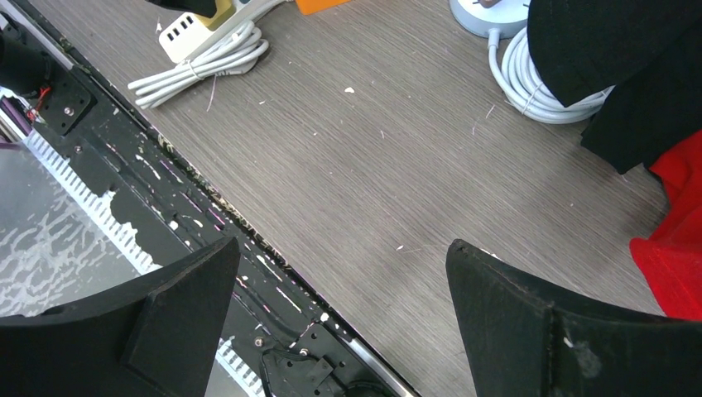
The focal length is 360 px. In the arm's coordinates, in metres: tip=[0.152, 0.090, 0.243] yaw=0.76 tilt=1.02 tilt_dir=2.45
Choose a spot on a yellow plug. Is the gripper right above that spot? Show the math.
Yellow plug: pixel (213, 22)
Spot straight below the gripper: (386, 249)
Gap right in the image ≈ -0.190 m
Gap up in the image ≈ 0.258 m
Image right, in the arm's axes = (cos(yaw), sin(yaw)) = (cos(0.76), sin(0.76)) = (0.725, 0.689)
Image up, in the arm's axes = (-sin(yaw), cos(yaw)) = (-0.689, 0.725)
Move = gap right * image right + gap up * image up = -0.190 * (0.725, 0.689) + 0.258 * (-0.689, 0.725) = (-0.316, 0.056) m
New position = tip + move = (0.152, 0.090) + (-0.316, 0.056) = (-0.164, 0.146) m
Distance to move = sqrt((-0.316)^2 + 0.056^2) = 0.321 m
Lined up (within 0.02 m)? 0.321 >= 0.02, so no
